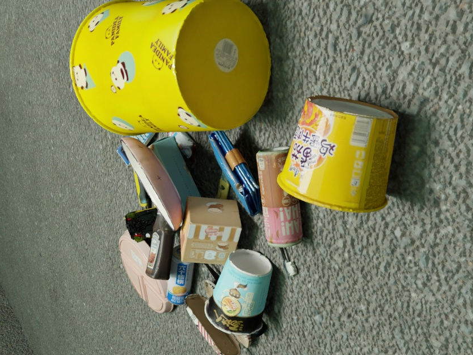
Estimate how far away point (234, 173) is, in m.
0.842
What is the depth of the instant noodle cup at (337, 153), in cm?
62.7
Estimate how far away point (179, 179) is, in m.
1.009
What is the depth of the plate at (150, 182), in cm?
94.1
